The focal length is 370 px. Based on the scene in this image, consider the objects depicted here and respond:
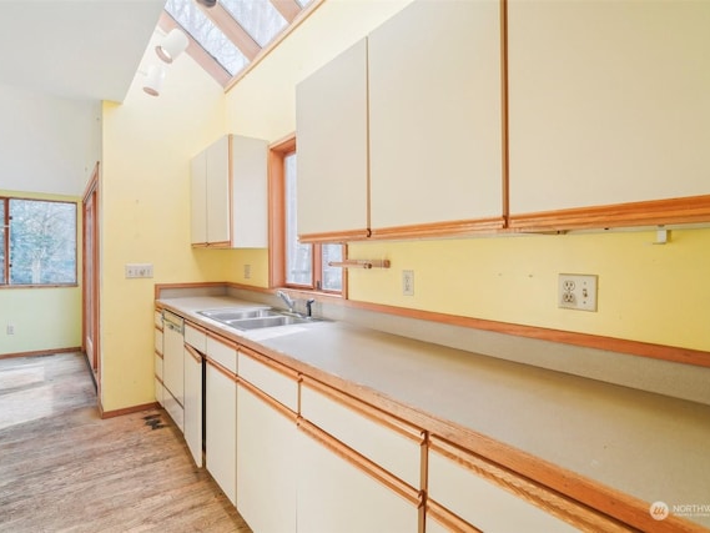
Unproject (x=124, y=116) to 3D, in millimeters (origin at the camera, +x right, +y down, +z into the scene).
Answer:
(-1847, -1196, 2892)

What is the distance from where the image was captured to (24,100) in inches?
125

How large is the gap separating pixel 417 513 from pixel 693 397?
743mm

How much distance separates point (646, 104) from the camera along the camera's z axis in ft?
2.51

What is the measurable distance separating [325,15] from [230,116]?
1.46m

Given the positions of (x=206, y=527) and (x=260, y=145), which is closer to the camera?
(x=206, y=527)

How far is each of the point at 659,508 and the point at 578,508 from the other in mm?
117

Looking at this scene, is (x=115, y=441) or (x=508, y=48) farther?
(x=115, y=441)

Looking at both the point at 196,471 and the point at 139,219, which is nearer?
the point at 196,471

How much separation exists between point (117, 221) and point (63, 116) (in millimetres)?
1462

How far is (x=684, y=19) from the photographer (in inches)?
28.3

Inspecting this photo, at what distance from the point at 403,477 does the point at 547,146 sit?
88 centimetres

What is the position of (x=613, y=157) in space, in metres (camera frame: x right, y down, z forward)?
(0.55, -0.23, 0.81)

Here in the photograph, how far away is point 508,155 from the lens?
0.99 meters

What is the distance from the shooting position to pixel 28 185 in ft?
14.4

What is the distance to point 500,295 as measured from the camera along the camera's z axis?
4.39 ft

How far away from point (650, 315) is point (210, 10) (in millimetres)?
3208

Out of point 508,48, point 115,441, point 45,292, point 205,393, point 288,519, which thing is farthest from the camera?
point 45,292

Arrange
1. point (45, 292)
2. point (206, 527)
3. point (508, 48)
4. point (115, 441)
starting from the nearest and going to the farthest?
point (508, 48) → point (206, 527) → point (115, 441) → point (45, 292)

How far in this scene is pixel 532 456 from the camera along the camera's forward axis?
0.70 metres

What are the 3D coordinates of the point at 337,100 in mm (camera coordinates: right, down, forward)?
(-75, -691, 1537)

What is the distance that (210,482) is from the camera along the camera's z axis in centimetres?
208

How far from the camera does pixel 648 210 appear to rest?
769 mm
